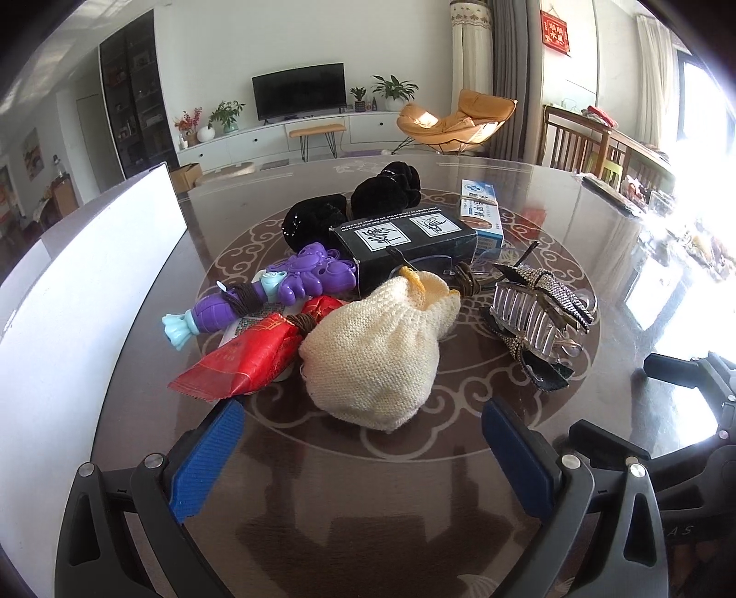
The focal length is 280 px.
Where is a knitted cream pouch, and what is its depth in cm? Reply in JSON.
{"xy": [371, 358], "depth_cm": 11.3}
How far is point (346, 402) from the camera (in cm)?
11.4
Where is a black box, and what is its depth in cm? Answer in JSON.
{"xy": [422, 231], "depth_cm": 19.3}
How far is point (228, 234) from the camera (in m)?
0.283
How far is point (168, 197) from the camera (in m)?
0.260
